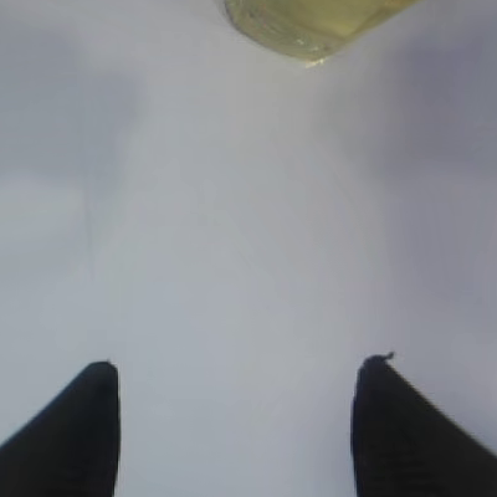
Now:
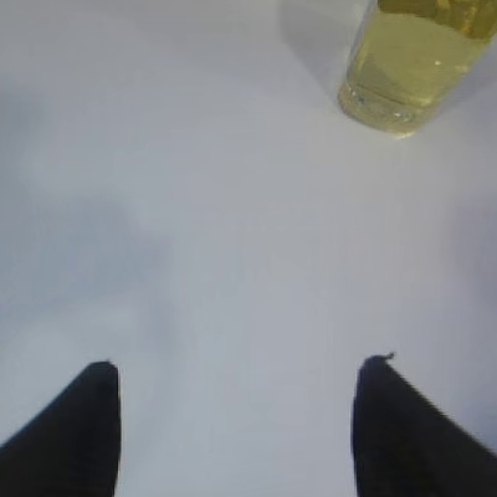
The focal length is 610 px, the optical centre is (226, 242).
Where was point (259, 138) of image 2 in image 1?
[109, 60]
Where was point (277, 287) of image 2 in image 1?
[140, 272]
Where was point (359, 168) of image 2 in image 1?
[250, 106]
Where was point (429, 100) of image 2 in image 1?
[346, 31]
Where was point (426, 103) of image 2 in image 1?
[343, 35]
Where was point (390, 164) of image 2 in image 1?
[291, 101]
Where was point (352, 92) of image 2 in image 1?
[241, 1]
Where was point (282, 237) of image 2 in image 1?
[146, 205]
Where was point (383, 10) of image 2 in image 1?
out of view
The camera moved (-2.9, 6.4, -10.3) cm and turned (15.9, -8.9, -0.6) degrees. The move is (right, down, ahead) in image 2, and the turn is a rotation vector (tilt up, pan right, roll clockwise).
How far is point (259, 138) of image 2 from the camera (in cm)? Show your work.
Same point in image 1: (109, 60)
Lens distortion: small
With the camera's turn undone = (109, 60) rotated by (-15.9, 8.9, 0.6) degrees = (209, 236)
Parallax in y = 236 - 138 = 98 px
Pixels from centre = 236 - 242 = -6 px
Depth = (focal length * move down - pixels from centre * move ahead) / parallax = (610 * 6.4 - (-6) * (-10.3)) / 98 = (3904 - 61.8) / 98 = 3842.2 / 98 = 39.2 cm
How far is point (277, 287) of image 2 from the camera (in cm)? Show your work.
Same point in image 1: (140, 272)
Lens distortion: small
With the camera's turn undone = (140, 272) rotated by (-15.9, 8.9, 0.6) degrees = (233, 447)
Parallax in y = 447 - 287 = 160 px
Pixels from centre = 447 - 242 = 205 px
Depth = (focal length * move down - pixels from centre * move ahead) / parallax = (610 * 6.4 - 205 * (-10.3)) / 160 = (3904 - (-2111.5)) / 160 = 6015.5 / 160 = 37.6 cm
